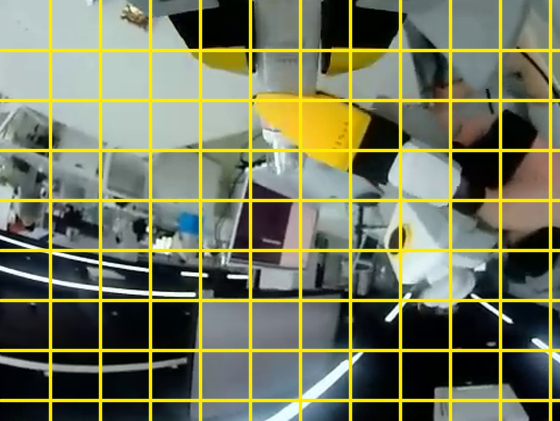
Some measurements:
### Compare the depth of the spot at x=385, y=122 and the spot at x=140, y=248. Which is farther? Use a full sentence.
Checking the spot at x=385, y=122 against the spot at x=140, y=248, the farther from the camera turns out to be the spot at x=140, y=248.

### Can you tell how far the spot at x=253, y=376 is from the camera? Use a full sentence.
Measured from the camera, the spot at x=253, y=376 is 1.9 feet away.

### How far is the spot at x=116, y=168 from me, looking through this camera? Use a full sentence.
The camera is separated from the spot at x=116, y=168 by 5.6 feet.

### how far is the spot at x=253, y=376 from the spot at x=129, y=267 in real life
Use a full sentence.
The distance of the spot at x=129, y=267 from the spot at x=253, y=376 is about 15.9 feet.

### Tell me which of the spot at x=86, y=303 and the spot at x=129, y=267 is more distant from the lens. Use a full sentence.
From the camera's viewpoint, the farther of the spot at x=86, y=303 and the spot at x=129, y=267 is the spot at x=129, y=267.

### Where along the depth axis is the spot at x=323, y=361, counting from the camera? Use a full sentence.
From the look of it, the spot at x=323, y=361 is 2.8 feet from the camera.

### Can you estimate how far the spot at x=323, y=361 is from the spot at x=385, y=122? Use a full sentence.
The actual distance between the spot at x=385, y=122 and the spot at x=323, y=361 is close to 3.2 feet.

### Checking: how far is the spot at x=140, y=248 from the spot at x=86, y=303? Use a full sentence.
Taking depth into account, the spot at x=140, y=248 and the spot at x=86, y=303 are 5.1 feet apart.

